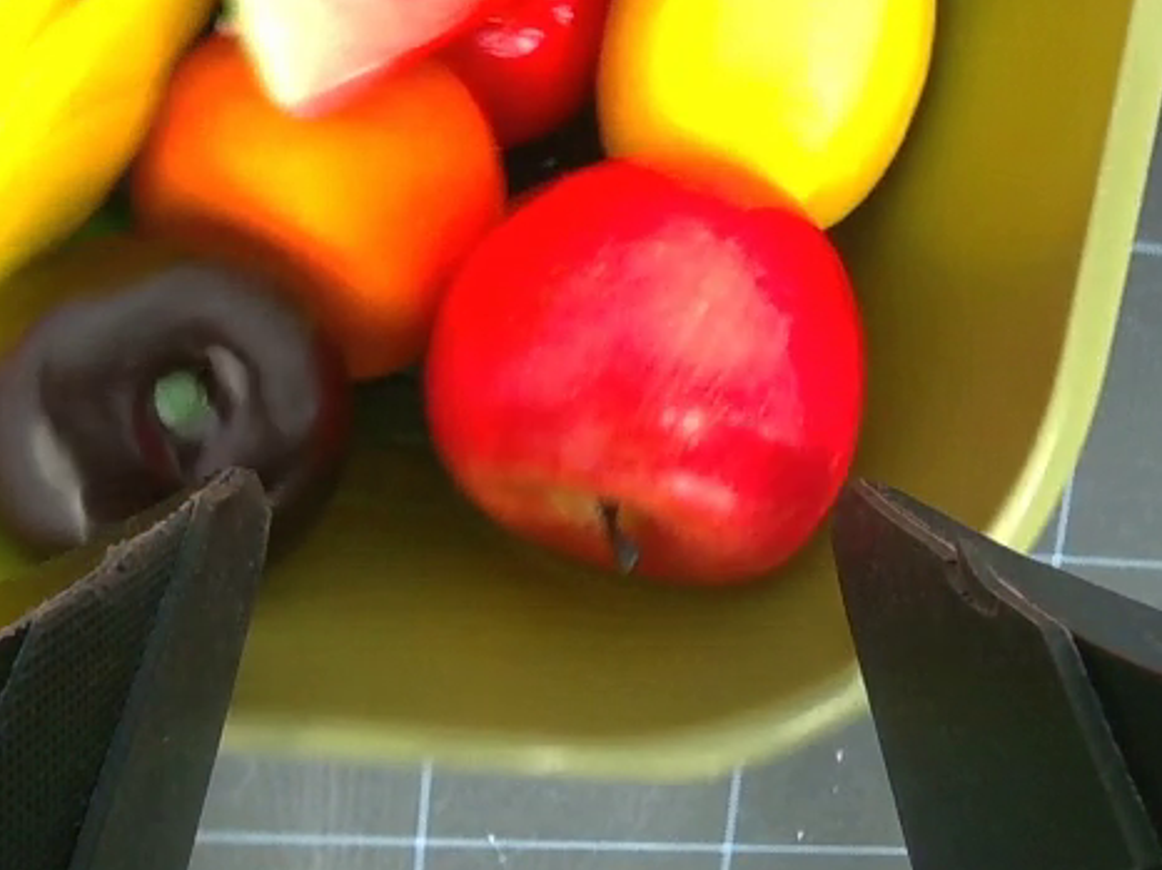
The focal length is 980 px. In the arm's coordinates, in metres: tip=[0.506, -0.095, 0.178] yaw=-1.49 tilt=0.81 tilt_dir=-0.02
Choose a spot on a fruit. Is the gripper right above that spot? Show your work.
Fruit: at (644, 367)
Going straight down, the gripper lands at: (544, 482)
Error right in the image: about 0.015 m
Error up in the image: about 0.019 m
Image right, in the arm's axes = (cos(yaw), sin(yaw)) = (cos(-1.49), sin(-1.49)) = (0.081, -0.997)
Image up, in the arm's axes = (-sin(yaw), cos(yaw)) = (0.997, 0.081)
Move = error right * image right + error up * image up = 0.015 * (0.081, -0.997) + 0.019 * (0.997, 0.081) = (0.020, -0.013) m
New position = tip + move = (0.506, -0.095) + (0.020, -0.013) = (0.526, -0.108) m
Distance to move = sqrt(0.020^2 + (-0.013)^2) = 0.024 m
Lined up (within 0.02 m)? 0.024 >= 0.02, so no
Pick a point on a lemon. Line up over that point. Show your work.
Lemon: at (771, 18)
Going straight down, the gripper lands at: (544, 482)
Error right in the image: about 0.042 m
Error up in the image: about 0.079 m
Image right, in the arm's axes = (cos(yaw), sin(yaw)) = (cos(-1.49), sin(-1.49)) = (0.081, -0.997)
Image up, in the arm's axes = (-sin(yaw), cos(yaw)) = (0.997, 0.081)
Move = error right * image right + error up * image up = 0.042 * (0.081, -0.997) + 0.079 * (0.997, 0.081) = (0.082, -0.035) m
New position = tip + move = (0.506, -0.095) + (0.082, -0.035) = (0.588, -0.130) m
Distance to move = sqrt(0.082^2 + (-0.035)^2) = 0.089 m
Lined up to begin with (within 0.02 m)? 0.089 >= 0.02, so no
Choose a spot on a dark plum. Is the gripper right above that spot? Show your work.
Dark plum: at (165, 367)
Going straight down, the gripper lands at: (544, 482)
Error right in the image: about -0.058 m
Error up in the image: about 0.019 m
Image right, in the arm's axes = (cos(yaw), sin(yaw)) = (cos(-1.49), sin(-1.49)) = (0.081, -0.997)
Image up, in the arm's axes = (-sin(yaw), cos(yaw)) = (0.997, 0.081)
Move = error right * image right + error up * image up = -0.058 * (0.081, -0.997) + 0.019 * (0.997, 0.081) = (0.014, 0.059) m
New position = tip + move = (0.506, -0.095) + (0.014, 0.059) = (0.520, -0.036) m
Distance to move = sqrt(0.014^2 + 0.059^2) = 0.061 m
Lined up (within 0.02 m)? 0.061 >= 0.02, so no
